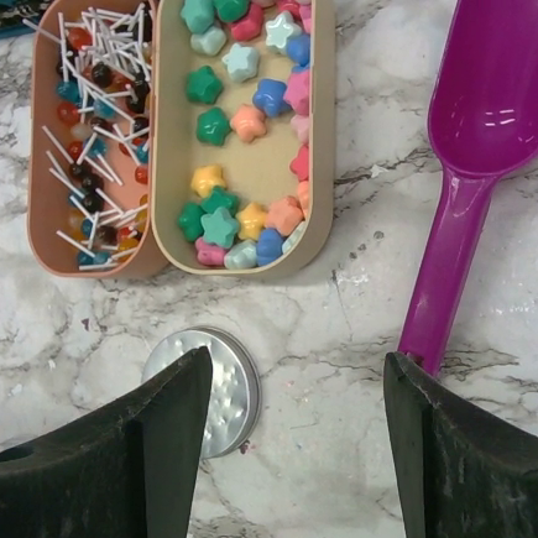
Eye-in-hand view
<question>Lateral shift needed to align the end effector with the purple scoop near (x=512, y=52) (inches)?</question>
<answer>right: 4in</answer>
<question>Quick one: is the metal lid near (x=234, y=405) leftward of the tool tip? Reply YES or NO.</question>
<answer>YES</answer>
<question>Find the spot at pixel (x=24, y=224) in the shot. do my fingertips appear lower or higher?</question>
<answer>lower</answer>
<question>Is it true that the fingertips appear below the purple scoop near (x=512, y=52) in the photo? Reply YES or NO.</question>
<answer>YES</answer>
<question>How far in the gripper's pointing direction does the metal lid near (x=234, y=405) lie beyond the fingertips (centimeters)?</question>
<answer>6cm</answer>
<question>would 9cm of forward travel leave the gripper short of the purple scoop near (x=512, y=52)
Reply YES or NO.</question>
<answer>YES</answer>
